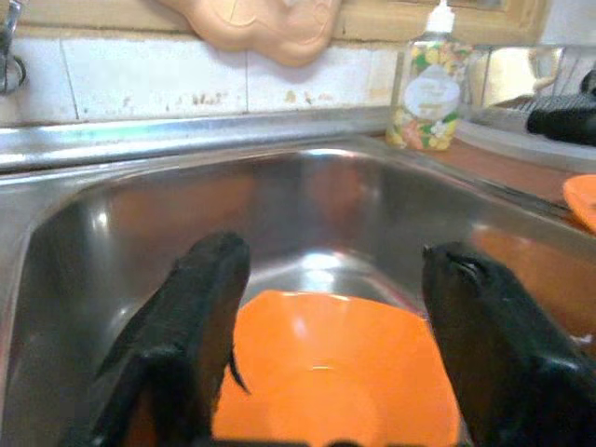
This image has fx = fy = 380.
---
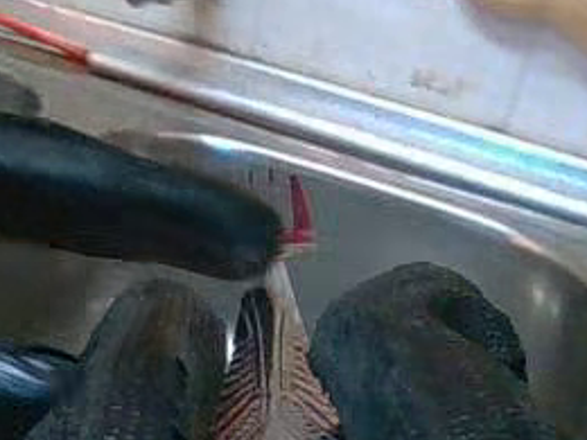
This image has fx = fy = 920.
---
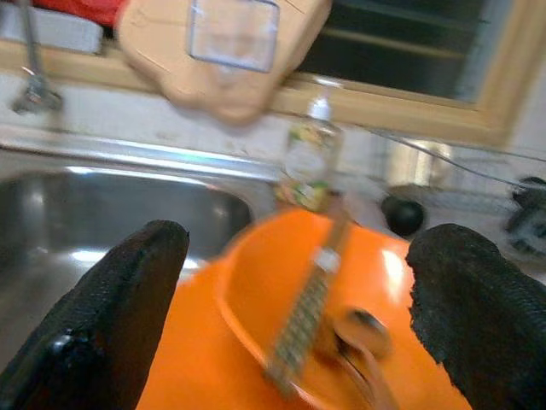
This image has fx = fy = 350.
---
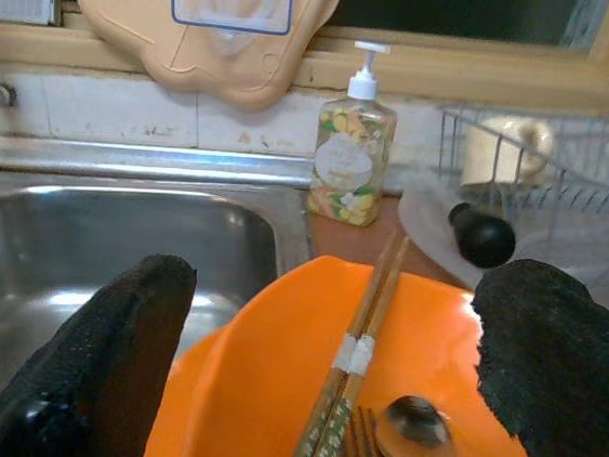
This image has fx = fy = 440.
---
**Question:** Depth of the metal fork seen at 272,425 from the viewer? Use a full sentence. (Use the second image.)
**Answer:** Seen from the camera, the metal fork seen at 272,425 lies at a depth of 91 mm.

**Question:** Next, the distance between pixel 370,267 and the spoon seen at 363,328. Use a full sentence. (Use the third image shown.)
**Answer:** Pixel 370,267 and the spoon seen at 363,328 sit about 54 mm from each other.

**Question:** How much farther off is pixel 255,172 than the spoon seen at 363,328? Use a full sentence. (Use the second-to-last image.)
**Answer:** From the camera, pixel 255,172 is more distant than the spoon seen at 363,328 by 345 mm.

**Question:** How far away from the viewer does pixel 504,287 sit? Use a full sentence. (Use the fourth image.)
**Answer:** The depth of pixel 504,287 is 88 mm.

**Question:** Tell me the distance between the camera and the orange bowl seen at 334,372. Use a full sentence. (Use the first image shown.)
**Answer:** The estimated depth of the orange bowl seen at 334,372 from the camera is 330 mm.

